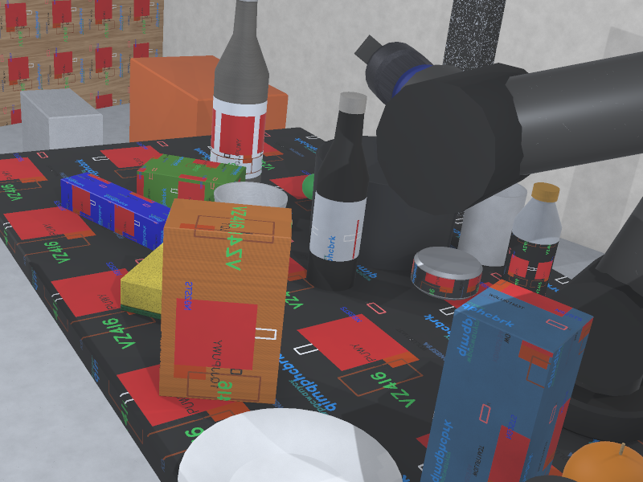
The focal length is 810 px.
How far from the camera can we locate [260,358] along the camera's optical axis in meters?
0.731

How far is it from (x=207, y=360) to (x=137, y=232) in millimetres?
339

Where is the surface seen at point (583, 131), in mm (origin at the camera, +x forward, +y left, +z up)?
(607, -196, 82)

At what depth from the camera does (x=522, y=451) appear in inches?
21.21

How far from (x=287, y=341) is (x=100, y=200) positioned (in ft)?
1.156

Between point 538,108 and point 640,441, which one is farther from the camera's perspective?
point 640,441

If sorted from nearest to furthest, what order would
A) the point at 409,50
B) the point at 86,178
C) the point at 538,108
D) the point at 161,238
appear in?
the point at 538,108, the point at 409,50, the point at 161,238, the point at 86,178

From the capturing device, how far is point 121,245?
40.07 inches

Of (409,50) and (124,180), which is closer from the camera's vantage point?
(409,50)

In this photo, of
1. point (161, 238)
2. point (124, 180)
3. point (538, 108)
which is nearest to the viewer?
point (538, 108)

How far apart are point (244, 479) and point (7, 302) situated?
7.123 ft

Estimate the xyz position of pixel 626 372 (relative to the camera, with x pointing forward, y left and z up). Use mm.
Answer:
(722, -272, -117)

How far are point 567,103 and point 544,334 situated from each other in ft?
0.614

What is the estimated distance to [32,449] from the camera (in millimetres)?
1995

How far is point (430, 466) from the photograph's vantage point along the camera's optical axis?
59.3 cm

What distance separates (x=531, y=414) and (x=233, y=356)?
0.296m

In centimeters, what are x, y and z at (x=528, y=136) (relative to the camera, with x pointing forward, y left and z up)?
(60.9, -15.6, 7.8)

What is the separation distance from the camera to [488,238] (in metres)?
1.063

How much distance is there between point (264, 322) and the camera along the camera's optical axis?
0.715 m

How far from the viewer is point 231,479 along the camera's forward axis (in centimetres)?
65.0

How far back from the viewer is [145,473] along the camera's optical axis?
196.1 centimetres

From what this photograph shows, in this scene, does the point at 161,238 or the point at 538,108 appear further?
the point at 161,238

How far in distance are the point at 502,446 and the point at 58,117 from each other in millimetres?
2121
